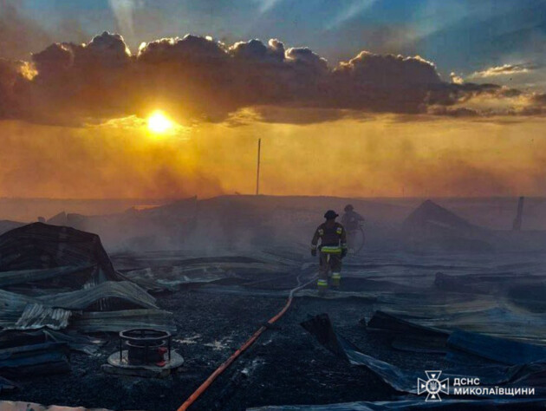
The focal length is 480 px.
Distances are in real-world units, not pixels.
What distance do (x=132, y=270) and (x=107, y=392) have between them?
8.64 metres

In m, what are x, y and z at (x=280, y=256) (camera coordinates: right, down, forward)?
(0.30, 2.04, 19.36)

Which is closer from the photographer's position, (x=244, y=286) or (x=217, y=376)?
(x=217, y=376)

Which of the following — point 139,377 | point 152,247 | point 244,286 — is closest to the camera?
point 139,377

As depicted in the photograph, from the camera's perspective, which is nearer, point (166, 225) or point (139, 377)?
point (139, 377)

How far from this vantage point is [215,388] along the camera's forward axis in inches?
193

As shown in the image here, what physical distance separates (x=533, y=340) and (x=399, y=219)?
32.3m

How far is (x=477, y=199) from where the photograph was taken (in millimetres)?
66625

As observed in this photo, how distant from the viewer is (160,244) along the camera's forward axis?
81.5 ft

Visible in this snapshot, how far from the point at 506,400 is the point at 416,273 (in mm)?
12465

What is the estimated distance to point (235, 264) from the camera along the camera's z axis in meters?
15.4

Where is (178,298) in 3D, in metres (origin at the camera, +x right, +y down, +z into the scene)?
(-2.06, 2.04, 10.53)

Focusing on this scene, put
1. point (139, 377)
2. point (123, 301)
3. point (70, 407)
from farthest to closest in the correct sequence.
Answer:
point (123, 301)
point (139, 377)
point (70, 407)

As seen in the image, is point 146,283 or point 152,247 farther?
point 152,247

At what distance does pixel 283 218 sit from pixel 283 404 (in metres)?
26.4

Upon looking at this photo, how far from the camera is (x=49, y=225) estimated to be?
9992mm

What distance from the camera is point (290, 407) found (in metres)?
4.03

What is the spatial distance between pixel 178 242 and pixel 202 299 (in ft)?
52.3

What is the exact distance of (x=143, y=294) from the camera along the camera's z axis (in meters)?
9.23

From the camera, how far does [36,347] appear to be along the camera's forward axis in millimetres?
5617

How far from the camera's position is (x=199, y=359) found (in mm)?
5977

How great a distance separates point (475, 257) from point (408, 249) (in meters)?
4.17

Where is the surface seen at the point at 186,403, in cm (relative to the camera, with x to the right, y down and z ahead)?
(-79, 181, 440)
